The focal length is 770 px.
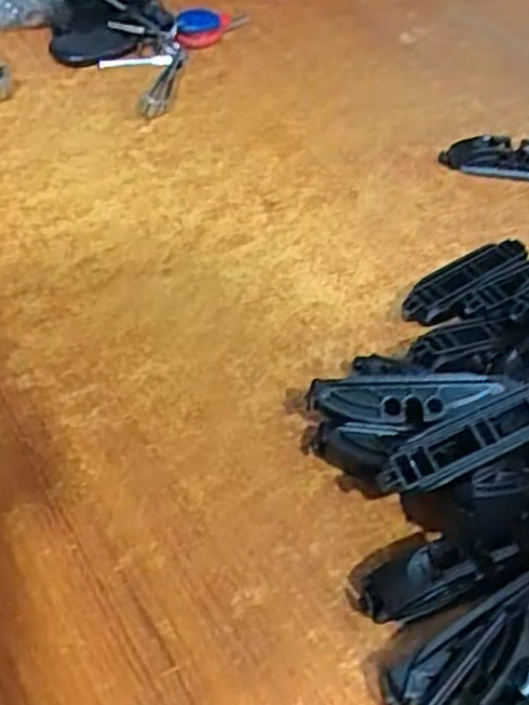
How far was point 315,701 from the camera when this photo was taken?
242 mm

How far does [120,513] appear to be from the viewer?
0.28m

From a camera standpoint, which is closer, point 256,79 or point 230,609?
point 230,609

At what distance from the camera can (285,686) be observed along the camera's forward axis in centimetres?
24.3

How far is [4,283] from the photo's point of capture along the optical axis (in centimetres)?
35.8

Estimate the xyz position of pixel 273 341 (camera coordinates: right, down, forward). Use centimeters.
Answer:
(0.4, -0.5, 34.5)

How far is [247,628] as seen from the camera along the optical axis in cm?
25.6

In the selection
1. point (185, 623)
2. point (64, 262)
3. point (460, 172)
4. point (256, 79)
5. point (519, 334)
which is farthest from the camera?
point (256, 79)

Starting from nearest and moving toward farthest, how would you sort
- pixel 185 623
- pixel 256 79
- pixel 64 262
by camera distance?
pixel 185 623, pixel 64 262, pixel 256 79

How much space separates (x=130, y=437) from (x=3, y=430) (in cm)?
4.8

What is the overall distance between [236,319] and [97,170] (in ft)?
0.44

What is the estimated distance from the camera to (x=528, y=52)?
0.56 metres

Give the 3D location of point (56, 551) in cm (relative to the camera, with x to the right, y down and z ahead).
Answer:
(-7.1, 6.8, 27.0)

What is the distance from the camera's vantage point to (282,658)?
249 millimetres

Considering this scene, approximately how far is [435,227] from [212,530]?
0.716ft

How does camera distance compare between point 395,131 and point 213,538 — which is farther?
point 395,131

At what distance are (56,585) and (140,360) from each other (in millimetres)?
103

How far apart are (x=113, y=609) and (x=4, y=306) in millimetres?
153

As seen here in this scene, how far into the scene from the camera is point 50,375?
324mm

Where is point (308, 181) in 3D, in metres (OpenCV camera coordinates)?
(0.025, -0.096, 0.430)

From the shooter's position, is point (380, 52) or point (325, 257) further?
point (380, 52)

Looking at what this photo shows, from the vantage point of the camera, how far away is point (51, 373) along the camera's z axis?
324mm

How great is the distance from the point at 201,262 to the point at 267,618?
18.2 cm
